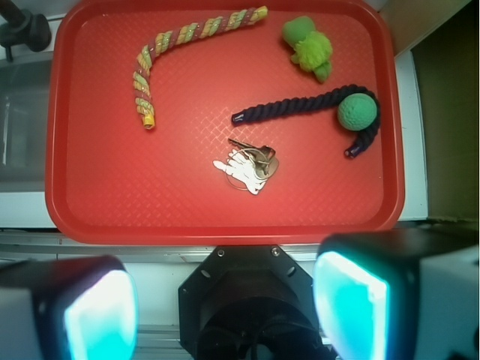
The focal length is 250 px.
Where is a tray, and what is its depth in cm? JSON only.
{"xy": [225, 234], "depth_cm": 26.6}
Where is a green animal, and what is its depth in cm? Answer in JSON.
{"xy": [308, 46], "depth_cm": 25.8}
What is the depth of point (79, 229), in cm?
26.5
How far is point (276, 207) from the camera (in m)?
0.28
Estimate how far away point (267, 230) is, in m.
0.27
